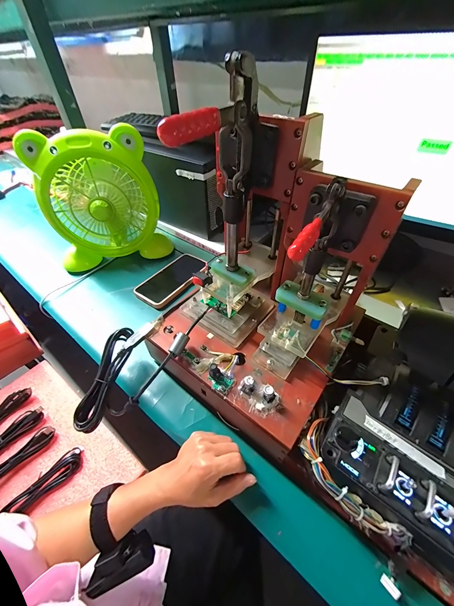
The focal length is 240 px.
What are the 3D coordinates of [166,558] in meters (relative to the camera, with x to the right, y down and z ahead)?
(-0.089, 0.374, 0.357)

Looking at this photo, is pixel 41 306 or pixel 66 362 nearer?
pixel 41 306

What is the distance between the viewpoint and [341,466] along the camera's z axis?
246 millimetres

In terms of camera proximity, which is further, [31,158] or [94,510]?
[31,158]

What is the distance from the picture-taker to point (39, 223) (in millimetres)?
922

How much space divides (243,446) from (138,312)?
360 mm

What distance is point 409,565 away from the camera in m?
0.24

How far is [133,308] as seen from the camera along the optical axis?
55.1 cm

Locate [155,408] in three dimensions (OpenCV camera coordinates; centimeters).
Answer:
(-10.5, 15.5, 35.8)

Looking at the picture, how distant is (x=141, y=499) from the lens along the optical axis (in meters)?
0.29

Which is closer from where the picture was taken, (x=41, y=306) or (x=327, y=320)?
(x=327, y=320)

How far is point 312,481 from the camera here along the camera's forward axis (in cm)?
28.5

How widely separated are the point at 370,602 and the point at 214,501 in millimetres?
168

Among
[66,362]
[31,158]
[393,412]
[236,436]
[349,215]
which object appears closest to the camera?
[349,215]

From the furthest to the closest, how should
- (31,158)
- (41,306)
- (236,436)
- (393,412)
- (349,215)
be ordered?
(41,306), (31,158), (236,436), (393,412), (349,215)

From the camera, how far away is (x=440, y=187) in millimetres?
462

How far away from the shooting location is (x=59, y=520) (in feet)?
0.96

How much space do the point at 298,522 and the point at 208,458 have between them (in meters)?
0.12

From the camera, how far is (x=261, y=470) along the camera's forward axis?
0.30 metres

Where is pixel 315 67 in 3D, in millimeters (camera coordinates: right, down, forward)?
(161, -427, 442)

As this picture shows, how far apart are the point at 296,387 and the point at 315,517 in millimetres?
142

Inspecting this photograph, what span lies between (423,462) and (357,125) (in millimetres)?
557

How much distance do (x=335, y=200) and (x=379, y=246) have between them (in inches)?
2.91
